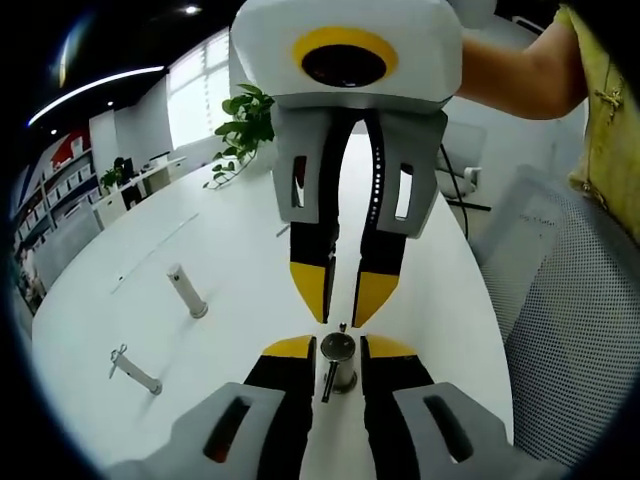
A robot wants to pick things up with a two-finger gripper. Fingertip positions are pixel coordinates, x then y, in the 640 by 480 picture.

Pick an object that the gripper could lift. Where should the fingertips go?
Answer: [[172, 301], [200, 280]]

